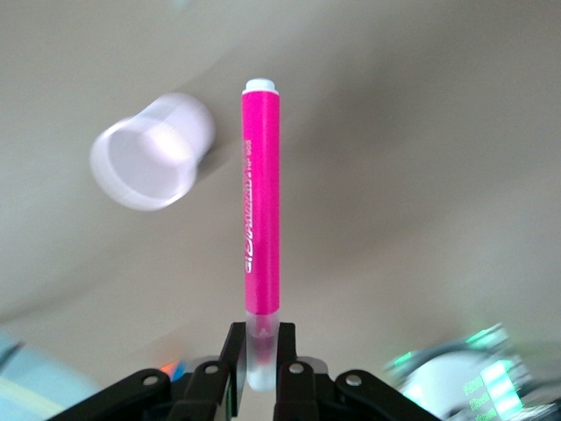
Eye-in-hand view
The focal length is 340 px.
What is the longest dimension of the pink marker?
(A) 128 millimetres (B) 477 millimetres (C) 922 millimetres (D) 247 millimetres
A
What's the minimum gripper opening that fits around the pink marker?
(A) 25 millimetres (B) 14 millimetres
B
